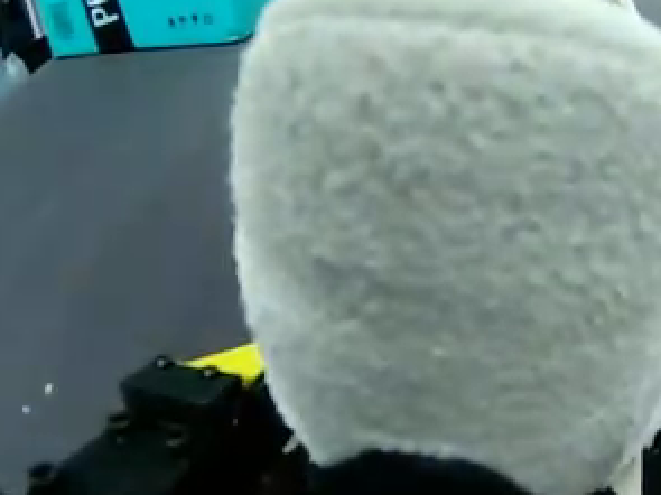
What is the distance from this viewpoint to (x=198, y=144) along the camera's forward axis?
25.4cm

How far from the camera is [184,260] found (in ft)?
0.627

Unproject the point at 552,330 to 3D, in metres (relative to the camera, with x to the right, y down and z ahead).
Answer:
(0.023, 0.009, 0.046)

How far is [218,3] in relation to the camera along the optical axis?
0.336 meters

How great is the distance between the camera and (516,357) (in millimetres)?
48

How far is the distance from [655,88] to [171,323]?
6.62 inches

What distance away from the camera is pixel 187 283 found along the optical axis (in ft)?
0.598

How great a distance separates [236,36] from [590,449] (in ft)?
1.237

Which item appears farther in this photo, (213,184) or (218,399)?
(213,184)

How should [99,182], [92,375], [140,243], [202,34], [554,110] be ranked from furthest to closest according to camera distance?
[202,34], [99,182], [140,243], [92,375], [554,110]

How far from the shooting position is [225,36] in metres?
0.356

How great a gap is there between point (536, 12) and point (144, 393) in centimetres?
8.3

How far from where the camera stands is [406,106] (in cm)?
4.1

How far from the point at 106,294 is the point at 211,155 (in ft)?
0.311

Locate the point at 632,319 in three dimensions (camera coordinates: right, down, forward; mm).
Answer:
(33, 9, 45)

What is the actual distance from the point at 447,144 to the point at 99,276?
0.631 feet

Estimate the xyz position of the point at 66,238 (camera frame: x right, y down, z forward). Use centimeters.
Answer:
(-13.9, 0.1, 21.7)

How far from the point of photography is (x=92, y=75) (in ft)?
1.243

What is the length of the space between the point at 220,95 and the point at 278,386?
0.266 meters

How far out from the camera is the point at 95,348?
0.167 m

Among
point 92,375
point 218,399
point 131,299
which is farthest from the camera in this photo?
point 131,299

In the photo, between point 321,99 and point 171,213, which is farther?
point 171,213

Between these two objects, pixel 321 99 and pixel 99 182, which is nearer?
pixel 321 99
